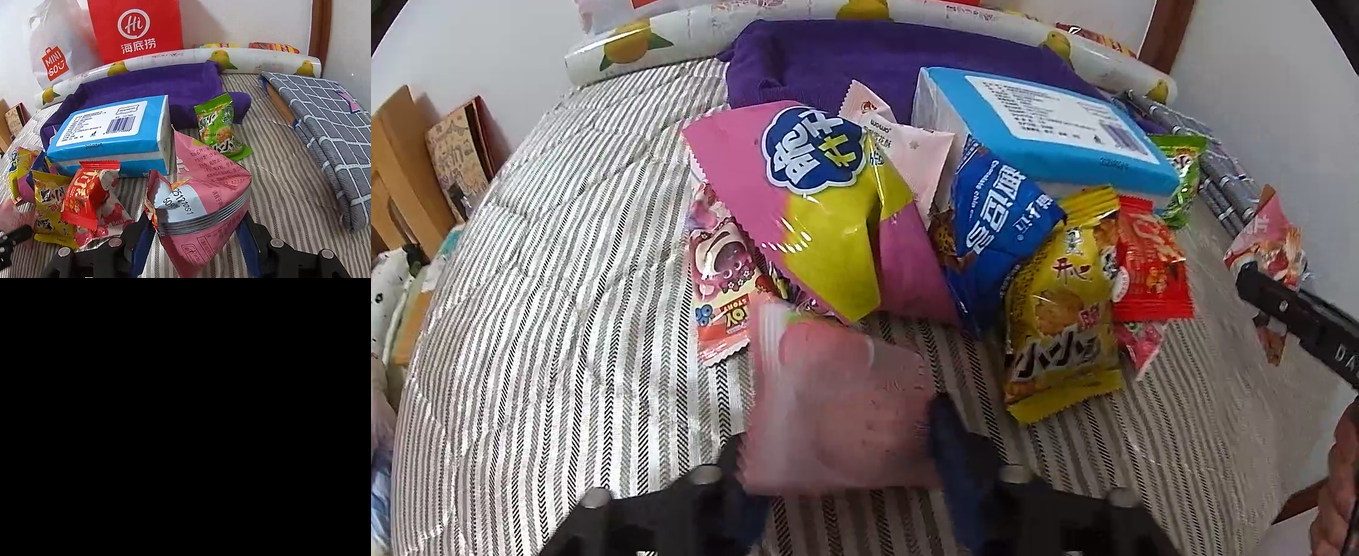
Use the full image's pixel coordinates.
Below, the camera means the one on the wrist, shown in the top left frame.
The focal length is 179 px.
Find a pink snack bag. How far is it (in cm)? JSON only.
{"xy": [207, 197], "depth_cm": 8.6}
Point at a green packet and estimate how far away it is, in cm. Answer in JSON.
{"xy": [219, 127], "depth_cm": 18.0}
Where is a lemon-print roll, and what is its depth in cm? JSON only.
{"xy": [181, 58], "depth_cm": 35.9}
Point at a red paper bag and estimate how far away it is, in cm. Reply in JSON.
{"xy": [134, 23], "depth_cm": 31.8}
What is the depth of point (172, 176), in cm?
19.8
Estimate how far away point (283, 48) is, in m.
0.426
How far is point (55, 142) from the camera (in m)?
0.170
